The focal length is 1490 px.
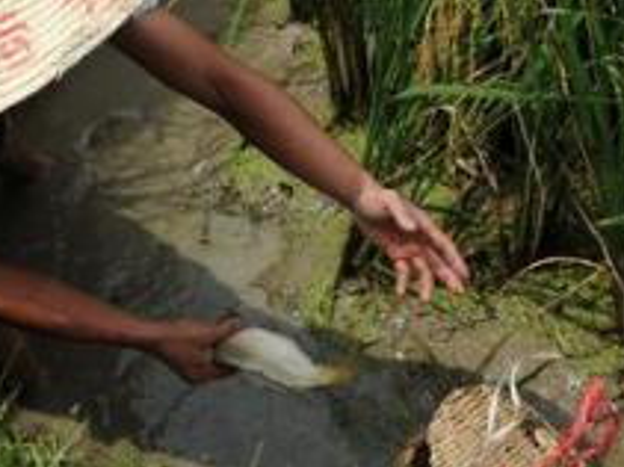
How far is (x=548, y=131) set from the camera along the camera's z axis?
7.84ft

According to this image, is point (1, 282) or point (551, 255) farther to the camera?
point (551, 255)

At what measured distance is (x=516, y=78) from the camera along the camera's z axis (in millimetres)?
2432

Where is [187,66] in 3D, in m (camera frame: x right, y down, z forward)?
(-0.19, -0.25, 2.28)

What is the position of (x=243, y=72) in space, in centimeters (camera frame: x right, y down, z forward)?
(-10, -24, 229)

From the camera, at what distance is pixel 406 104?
2421mm

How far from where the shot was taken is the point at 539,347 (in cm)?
267

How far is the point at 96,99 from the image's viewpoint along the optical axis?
3.16 metres

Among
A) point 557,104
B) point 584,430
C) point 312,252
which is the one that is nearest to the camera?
point 584,430

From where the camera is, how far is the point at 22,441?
2389 mm

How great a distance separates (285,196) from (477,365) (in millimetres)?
530

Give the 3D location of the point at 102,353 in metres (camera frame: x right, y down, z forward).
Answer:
(-0.38, 0.22, 2.76)

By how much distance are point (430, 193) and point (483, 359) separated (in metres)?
0.33

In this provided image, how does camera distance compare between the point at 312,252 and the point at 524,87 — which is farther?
the point at 312,252

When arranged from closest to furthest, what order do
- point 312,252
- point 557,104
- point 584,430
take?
point 584,430 → point 557,104 → point 312,252

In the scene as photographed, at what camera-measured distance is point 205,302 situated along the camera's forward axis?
9.21 ft

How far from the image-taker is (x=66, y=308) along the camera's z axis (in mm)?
2259

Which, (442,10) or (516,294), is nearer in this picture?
(442,10)

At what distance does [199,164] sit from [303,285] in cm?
38

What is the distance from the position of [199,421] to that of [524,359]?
59 centimetres

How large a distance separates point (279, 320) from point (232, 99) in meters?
0.59

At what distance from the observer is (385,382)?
8.74ft

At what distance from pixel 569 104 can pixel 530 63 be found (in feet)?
0.33
